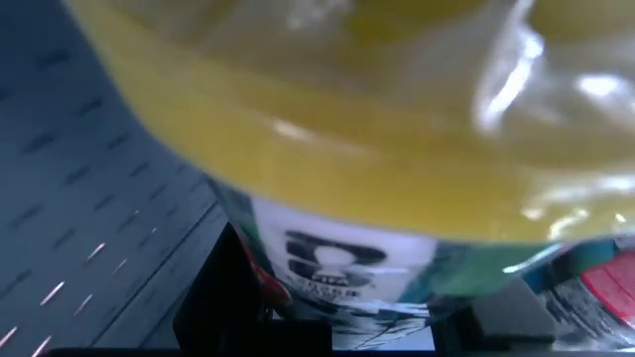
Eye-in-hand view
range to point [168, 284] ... 252 millimetres
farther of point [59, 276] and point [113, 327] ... point [113, 327]
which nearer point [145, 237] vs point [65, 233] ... point [65, 233]
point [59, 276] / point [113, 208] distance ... 41 millimetres
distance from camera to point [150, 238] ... 215 millimetres
